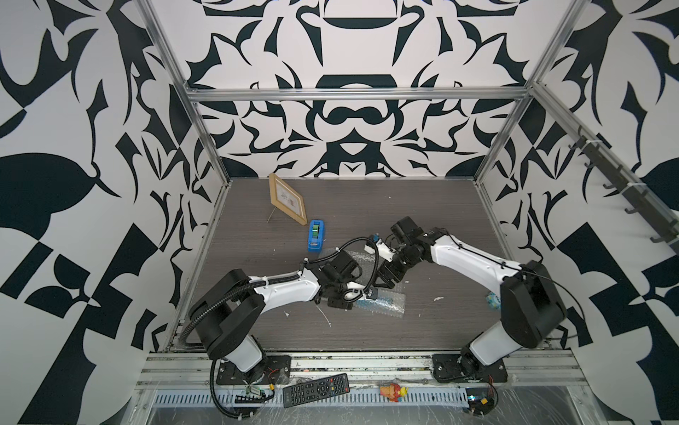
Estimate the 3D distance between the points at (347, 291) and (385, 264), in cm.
13.0
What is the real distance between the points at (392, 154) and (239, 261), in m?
0.767
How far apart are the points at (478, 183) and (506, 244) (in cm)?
33.0
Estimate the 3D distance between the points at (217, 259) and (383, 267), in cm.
61.6
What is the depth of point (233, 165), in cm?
120.7
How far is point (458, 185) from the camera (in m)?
1.243
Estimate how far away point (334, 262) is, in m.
0.706
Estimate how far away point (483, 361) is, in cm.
63.1
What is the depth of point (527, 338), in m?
0.457
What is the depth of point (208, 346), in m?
0.434
